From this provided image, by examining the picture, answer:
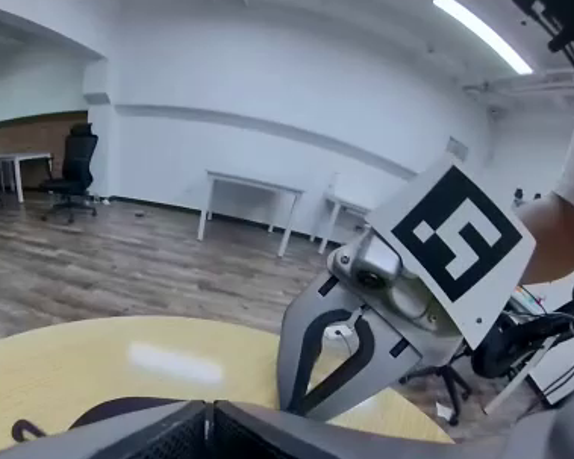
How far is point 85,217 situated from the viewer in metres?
2.101

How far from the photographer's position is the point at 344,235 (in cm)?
373.3

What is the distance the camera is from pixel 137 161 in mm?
2976

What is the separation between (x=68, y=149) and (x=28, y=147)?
1.752 meters

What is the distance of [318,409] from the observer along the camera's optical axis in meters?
0.129

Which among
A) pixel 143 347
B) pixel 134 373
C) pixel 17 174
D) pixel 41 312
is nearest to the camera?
pixel 134 373

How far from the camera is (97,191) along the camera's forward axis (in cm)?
280.1

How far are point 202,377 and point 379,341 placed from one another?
0.145 metres

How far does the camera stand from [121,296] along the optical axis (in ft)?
3.656

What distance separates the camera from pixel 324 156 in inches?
133.13

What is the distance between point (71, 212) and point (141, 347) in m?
2.942

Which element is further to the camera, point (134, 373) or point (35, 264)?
point (35, 264)

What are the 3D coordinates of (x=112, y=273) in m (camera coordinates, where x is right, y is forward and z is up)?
(-1.217, 1.290, -0.262)

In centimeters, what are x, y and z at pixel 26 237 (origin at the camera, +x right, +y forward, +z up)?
(-238.0, 128.7, 11.1)

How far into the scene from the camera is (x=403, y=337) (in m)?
0.138

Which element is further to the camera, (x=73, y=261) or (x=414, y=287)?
(x=73, y=261)

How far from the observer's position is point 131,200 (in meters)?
3.096

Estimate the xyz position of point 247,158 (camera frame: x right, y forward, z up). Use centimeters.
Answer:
(-50.8, 324.3, 100.4)

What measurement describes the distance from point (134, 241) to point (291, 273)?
5.245 feet

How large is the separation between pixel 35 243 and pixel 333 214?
3.385 meters

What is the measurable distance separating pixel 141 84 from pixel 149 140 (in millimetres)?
821

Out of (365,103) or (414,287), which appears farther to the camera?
(365,103)

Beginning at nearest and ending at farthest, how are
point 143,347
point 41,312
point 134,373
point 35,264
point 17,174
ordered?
point 134,373 → point 143,347 → point 41,312 → point 35,264 → point 17,174
